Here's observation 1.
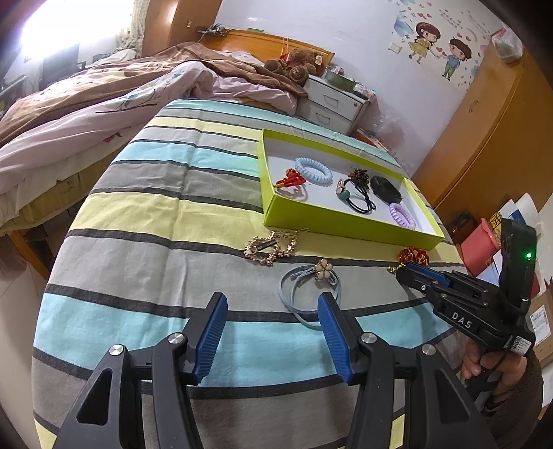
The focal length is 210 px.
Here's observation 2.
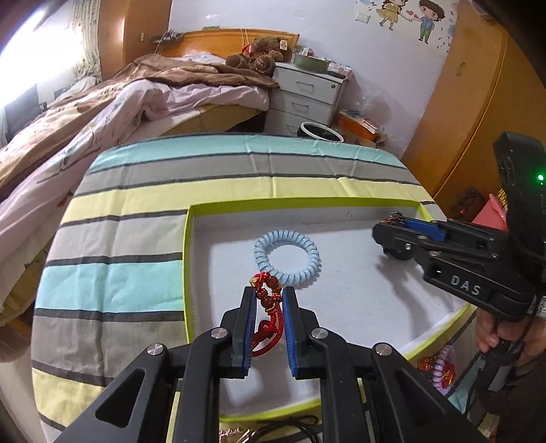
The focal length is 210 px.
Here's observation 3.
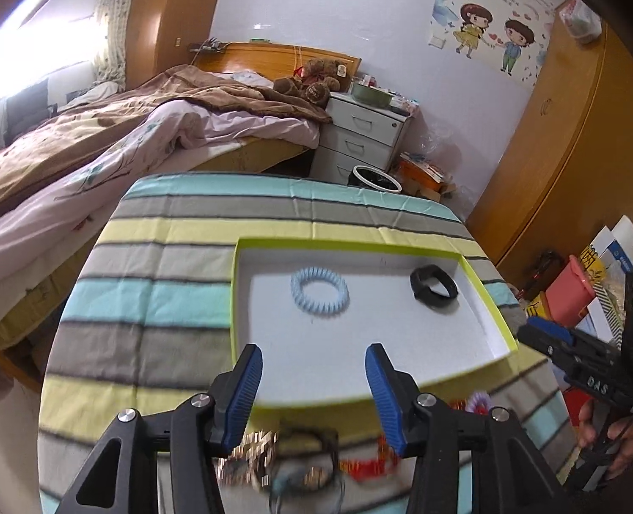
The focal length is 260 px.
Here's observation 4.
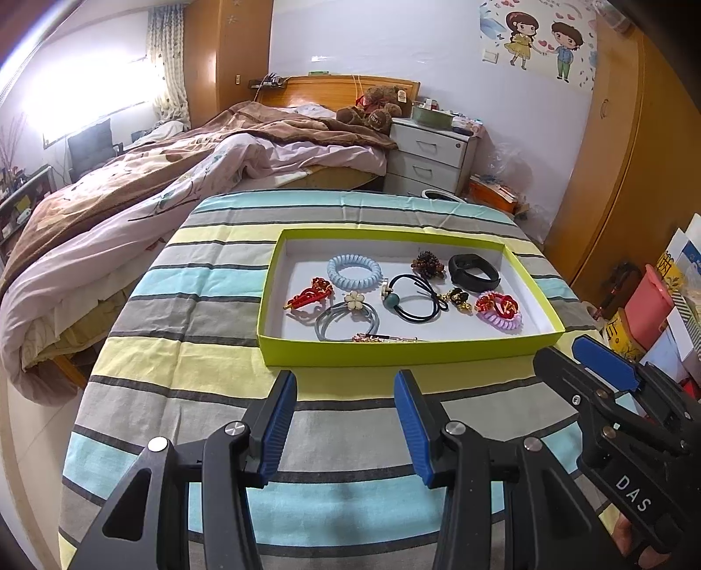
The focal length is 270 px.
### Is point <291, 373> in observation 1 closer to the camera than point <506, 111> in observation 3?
Yes

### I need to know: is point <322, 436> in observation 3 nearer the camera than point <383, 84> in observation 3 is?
Yes

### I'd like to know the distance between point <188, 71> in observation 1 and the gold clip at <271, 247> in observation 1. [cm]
72.0

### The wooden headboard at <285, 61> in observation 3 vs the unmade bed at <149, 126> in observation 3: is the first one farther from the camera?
Yes

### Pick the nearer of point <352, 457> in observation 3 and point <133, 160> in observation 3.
point <352, 457> in observation 3

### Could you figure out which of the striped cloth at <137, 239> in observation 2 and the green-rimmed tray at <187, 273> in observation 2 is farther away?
striped cloth

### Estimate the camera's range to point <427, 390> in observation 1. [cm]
4.3

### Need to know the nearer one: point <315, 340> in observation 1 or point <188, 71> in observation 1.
point <315, 340> in observation 1

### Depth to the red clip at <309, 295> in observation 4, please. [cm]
23.0

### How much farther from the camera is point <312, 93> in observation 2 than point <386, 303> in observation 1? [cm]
77.2

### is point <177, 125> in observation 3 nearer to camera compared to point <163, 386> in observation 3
No

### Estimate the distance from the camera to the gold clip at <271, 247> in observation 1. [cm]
17.5

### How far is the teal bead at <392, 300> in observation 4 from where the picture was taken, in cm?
24.1

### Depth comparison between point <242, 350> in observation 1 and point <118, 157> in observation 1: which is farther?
point <118, 157> in observation 1

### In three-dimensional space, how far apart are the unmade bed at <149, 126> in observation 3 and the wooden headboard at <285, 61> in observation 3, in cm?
142.7

